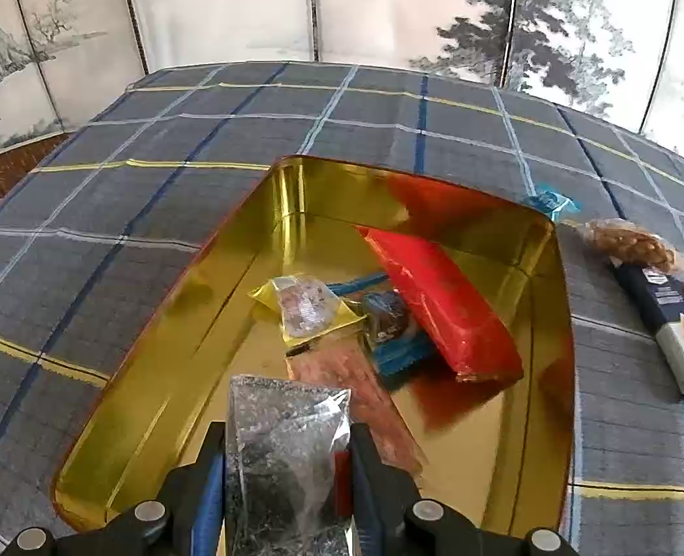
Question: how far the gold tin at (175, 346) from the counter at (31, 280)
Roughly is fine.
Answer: The estimated distance from the counter at (31, 280) to the gold tin at (175, 346) is 17 cm.

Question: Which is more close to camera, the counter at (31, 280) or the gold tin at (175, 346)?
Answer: In this photo, of the counter at (31, 280) and the gold tin at (175, 346), the one closer to the camera is the gold tin.

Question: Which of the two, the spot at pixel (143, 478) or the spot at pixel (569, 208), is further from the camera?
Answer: In terms of distance to the camera, between the spot at pixel (143, 478) and the spot at pixel (569, 208) the larger belongs to the spot at pixel (569, 208).

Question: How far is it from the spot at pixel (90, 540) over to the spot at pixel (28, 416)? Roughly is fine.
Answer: Measured point to point, the spot at pixel (90, 540) and the spot at pixel (28, 416) are 17 cm apart.

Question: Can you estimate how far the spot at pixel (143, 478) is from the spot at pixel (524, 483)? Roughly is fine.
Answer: Between the spot at pixel (524, 483) and the spot at pixel (143, 478), the distance is 18 cm.

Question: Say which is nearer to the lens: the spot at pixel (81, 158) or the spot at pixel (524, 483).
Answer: In the comparison between the spot at pixel (81, 158) and the spot at pixel (524, 483), the closer to the camera is the spot at pixel (524, 483).

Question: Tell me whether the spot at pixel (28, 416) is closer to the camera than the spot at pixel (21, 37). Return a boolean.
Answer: True

